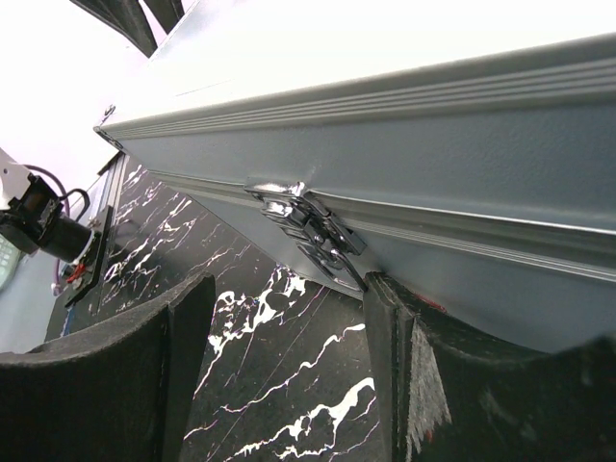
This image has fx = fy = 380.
Does the chrome latch at [318, 231] lie closer than 2 cm to the tips of the claw? True or false?
false

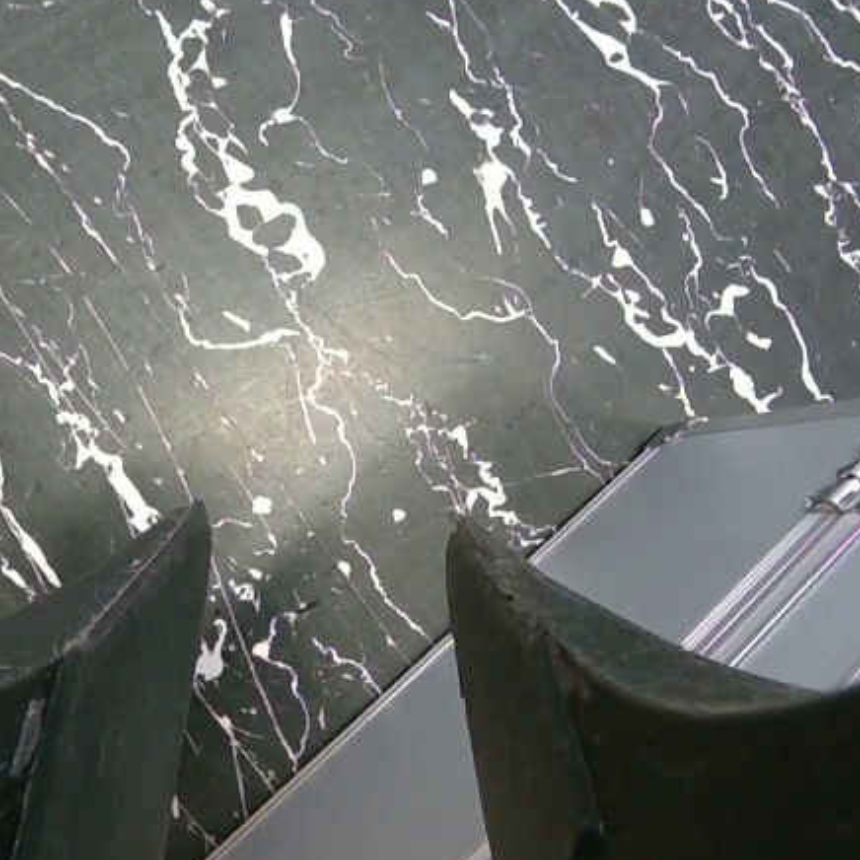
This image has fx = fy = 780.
Does the grey metal case at [849, 523] lie closer than 20 cm to the tips of the claw? True or false?
true

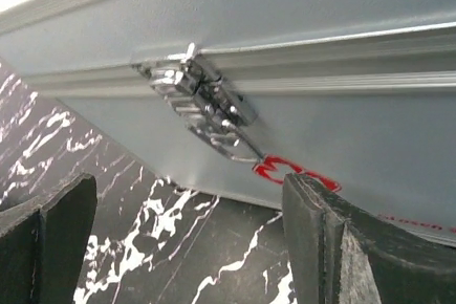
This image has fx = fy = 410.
Does the chrome latch at [203, 99] lie closer than 2.1 cm to the tips of the claw? True or false?
false

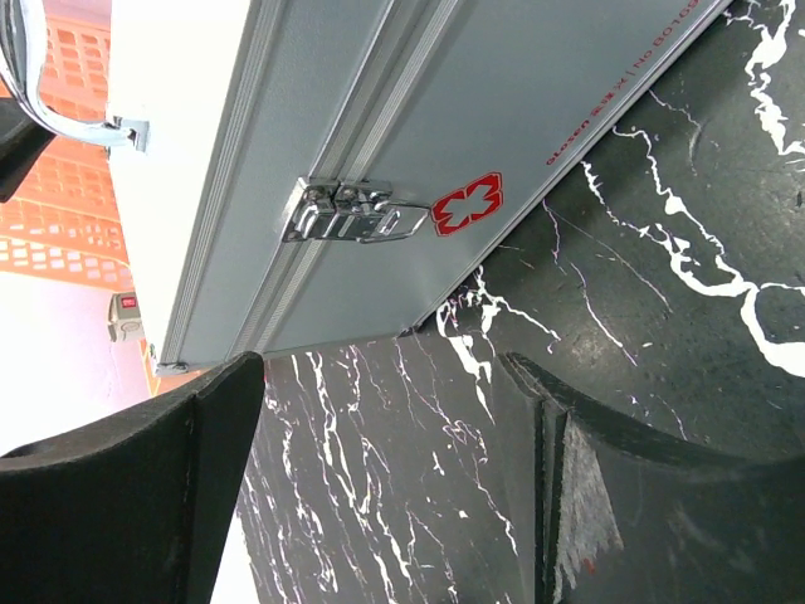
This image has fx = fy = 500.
Does the chrome latch at [333, 210] lie closer than 10 cm to the tips of the claw? True or false?
true

